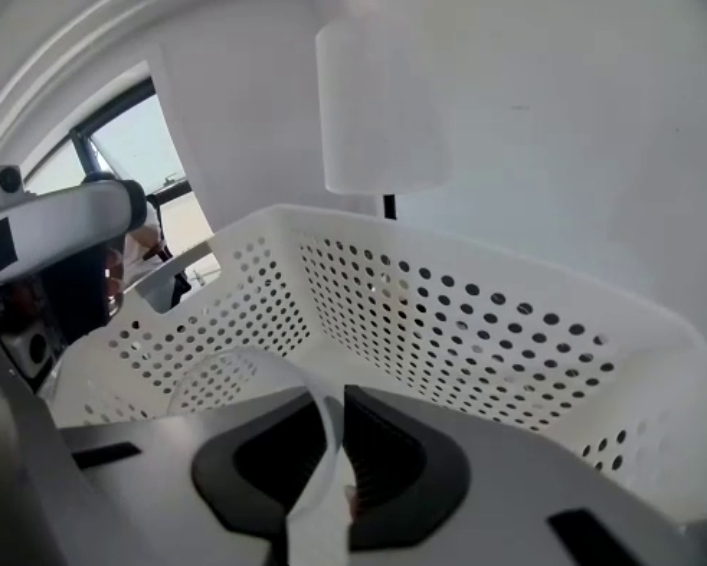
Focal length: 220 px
which of point [308, 281] and point [222, 311] does the camera see from farther away
Point [308, 281] is more distant.
Distance of point [327, 101] from camera < 29 cm? Return a boolean.
true
Guess how far point [251, 293] is from the lens.
Somewhere near 23.2 cm.
By what amount is point [228, 216] deeper than point [208, 291]?
125.4 cm farther.
What's the range from the camera to point [235, 133]?
About 112.8 cm.
